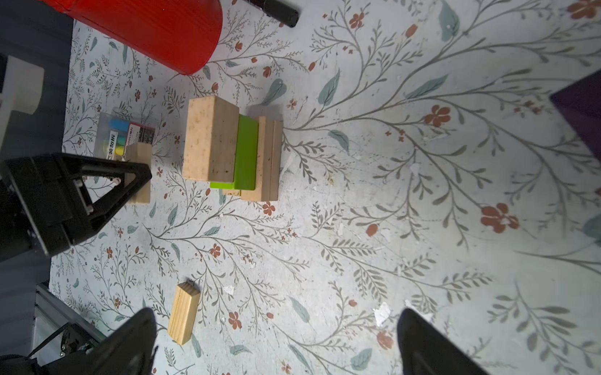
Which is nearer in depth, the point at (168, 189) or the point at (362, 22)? Between the point at (168, 189) and the point at (362, 22), the one that comes first in depth is the point at (362, 22).
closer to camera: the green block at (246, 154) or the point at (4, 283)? Out of the green block at (246, 154) and the point at (4, 283), closest to the camera is the green block at (246, 154).
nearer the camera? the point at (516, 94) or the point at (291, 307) The point at (516, 94) and the point at (291, 307) differ in depth, and the closer of them is the point at (516, 94).
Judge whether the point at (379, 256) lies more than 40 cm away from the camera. No
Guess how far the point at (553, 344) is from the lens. The camera is separated from the point at (553, 344) by 16.2 cm.
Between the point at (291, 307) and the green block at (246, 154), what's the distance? A string stretched from the point at (291, 307) to the green block at (246, 154) would measure 14.3 cm.
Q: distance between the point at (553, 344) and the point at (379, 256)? The point at (379, 256) lies at a distance from the point at (553, 344) of about 10.2 cm.
